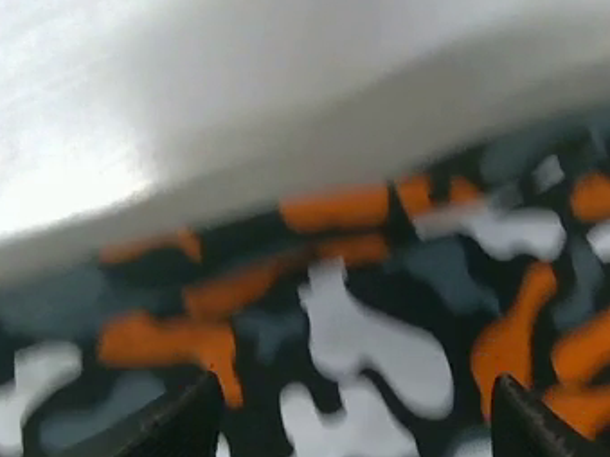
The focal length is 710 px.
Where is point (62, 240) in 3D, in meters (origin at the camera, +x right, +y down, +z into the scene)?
(-0.063, 0.004, 0.194)

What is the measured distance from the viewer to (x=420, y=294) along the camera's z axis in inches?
7.86

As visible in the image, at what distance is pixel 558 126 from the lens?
0.622ft

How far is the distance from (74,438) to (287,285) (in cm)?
7.5

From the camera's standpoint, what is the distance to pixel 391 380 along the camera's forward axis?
207 mm

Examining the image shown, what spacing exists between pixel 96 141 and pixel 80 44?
0.076ft

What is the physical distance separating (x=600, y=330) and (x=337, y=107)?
0.098 metres

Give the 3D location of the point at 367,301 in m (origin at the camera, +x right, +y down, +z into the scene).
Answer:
(0.018, 0.021, 0.201)

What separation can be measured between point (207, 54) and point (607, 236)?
11.7 cm

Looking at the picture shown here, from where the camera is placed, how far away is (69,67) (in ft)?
0.603

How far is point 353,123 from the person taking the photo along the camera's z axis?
7.47 inches

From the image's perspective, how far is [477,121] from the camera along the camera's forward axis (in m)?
0.191

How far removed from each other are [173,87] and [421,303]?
88 millimetres

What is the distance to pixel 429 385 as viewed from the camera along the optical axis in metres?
0.207

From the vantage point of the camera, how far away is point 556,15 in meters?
0.185

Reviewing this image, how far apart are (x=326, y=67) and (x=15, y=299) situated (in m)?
0.103

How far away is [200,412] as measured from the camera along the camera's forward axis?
5.07 inches

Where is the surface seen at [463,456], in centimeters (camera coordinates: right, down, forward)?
(5.0, 7.2, 21.4)
